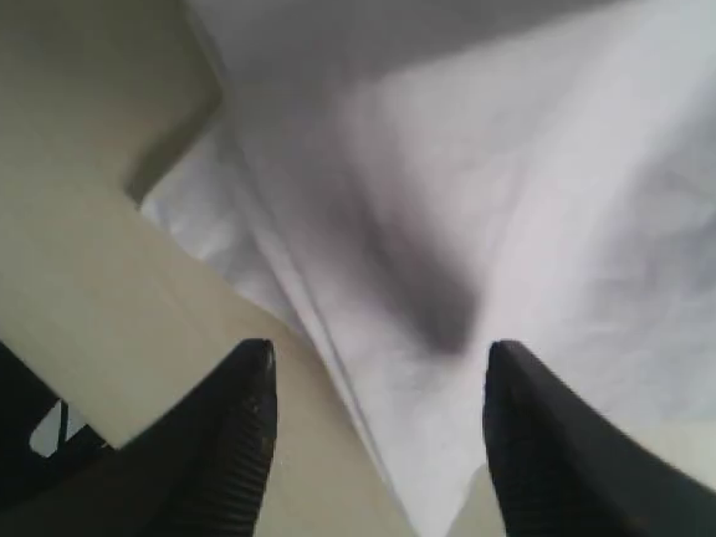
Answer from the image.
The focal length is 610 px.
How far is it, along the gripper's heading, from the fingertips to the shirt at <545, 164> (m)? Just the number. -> 0.045
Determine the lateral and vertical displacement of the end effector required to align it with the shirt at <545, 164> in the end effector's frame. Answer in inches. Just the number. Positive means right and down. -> 1.7, -1.2
